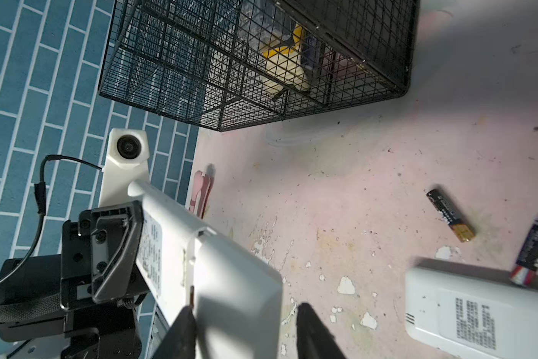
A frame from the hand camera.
the red-tipped battery along-axis distance ahead of gripper - 6.7 centimeters
lateral correction for the red-tipped battery - 19.6 centimeters to the right
